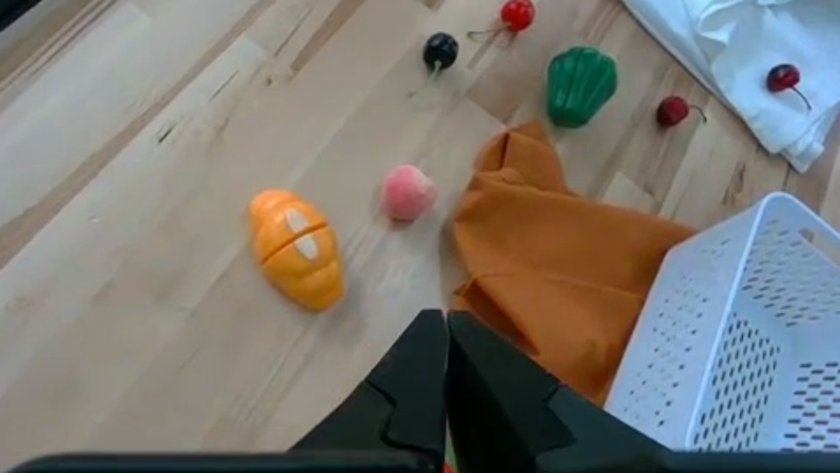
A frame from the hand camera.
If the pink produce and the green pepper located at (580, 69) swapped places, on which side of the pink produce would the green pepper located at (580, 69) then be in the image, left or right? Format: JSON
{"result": "left"}
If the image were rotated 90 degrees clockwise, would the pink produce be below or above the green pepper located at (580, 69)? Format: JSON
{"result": "above"}
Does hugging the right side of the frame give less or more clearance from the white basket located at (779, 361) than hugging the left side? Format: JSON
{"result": "less"}
